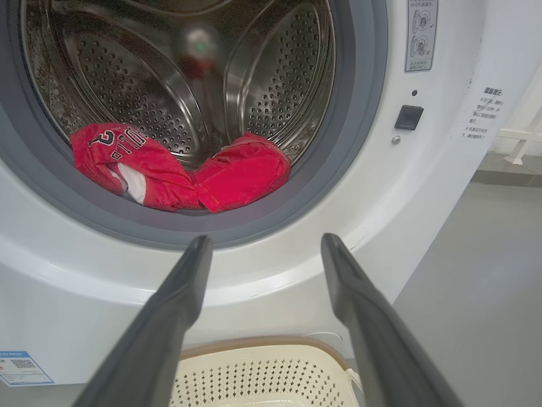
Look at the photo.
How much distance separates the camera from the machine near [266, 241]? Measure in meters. ~0.318 m.
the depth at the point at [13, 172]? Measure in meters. ~0.216 m.
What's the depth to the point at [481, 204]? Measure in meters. ~1.036 m.
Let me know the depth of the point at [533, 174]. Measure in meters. ~1.190 m.
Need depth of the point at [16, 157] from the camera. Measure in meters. ~0.209 m.
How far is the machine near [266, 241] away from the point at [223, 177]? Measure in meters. ~0.089 m.
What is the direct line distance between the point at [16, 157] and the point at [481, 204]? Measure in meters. ~1.290 m.
